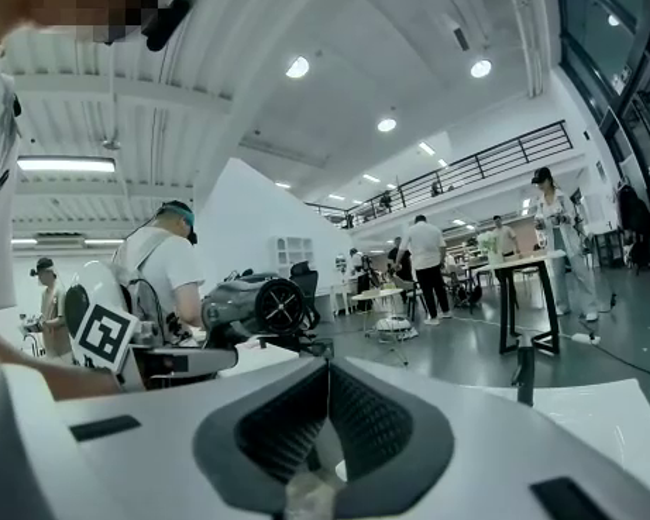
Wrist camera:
I want to know how far the spot at (372, 81) is from the camera.
A: 446 centimetres
B: 258 centimetres
A
Who's closer to the camera, the spot at (246, 188) or the spot at (432, 148)?
A: the spot at (246, 188)
B: the spot at (432, 148)
A
What is the Euclidean distance between the spot at (357, 97) and the spot at (230, 326)?
A: 2909 centimetres
B: 678 centimetres
C: 1404 centimetres
D: 6028 centimetres
B
Next, the distance between the spot at (246, 188) and the spot at (522, 189).
A: 412 centimetres
B: 692 centimetres
B
